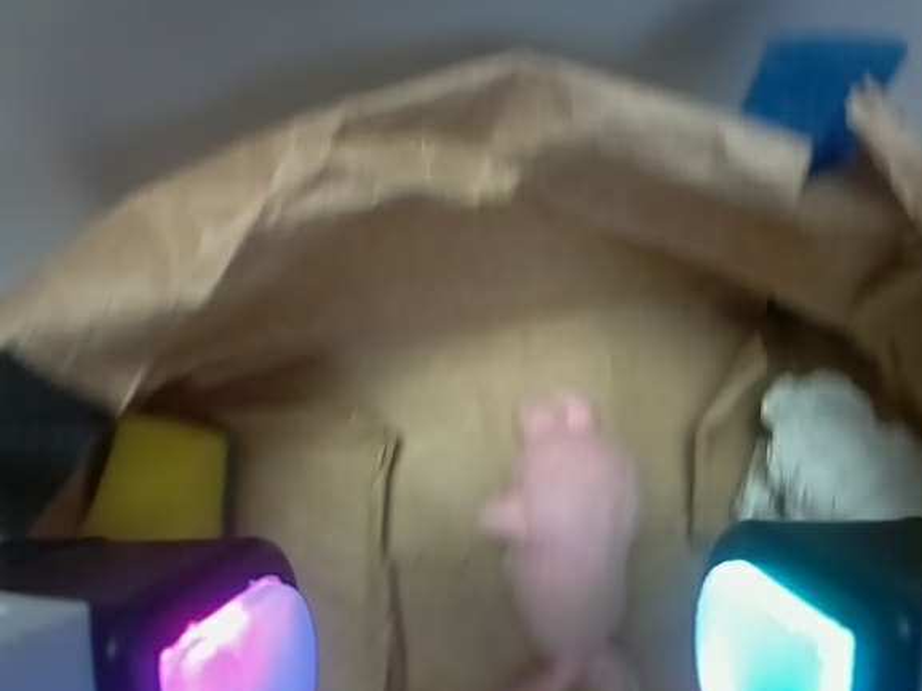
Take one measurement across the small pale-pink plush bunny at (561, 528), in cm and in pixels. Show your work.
True size: about 8.4 cm
Endpoints: (554, 396), (570, 688)
Size in the image = sqrt((570 - 554)^2 + (688 - 396)^2) = 292 px
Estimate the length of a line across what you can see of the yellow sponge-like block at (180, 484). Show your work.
True size: about 3.4 cm
Endpoints: (102, 473), (224, 491)
Size in the image = sqrt((224 - 102)^2 + (491 - 473)^2) = 123 px
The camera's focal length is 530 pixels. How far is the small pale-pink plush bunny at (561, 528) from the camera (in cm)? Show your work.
Distance = focal length * true size / size in the image = 530 * 8.4 / 292 = 15.2 cm
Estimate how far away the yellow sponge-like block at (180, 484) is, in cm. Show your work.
Distance = focal length * true size / size in the image = 530 * 3.4 / 123 = 14.7 cm
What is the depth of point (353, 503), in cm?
17.4
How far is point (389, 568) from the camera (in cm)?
17.2
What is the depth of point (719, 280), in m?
0.18
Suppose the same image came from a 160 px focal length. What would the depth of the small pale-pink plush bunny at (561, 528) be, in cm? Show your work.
Distance = focal length * true size / size in the image = 160 * 8.4 / 292 = 4.6 cm
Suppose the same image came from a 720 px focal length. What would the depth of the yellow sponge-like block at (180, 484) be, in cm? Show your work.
Distance = focal length * true size / size in the image = 720 * 3.4 / 123 = 19.9 cm
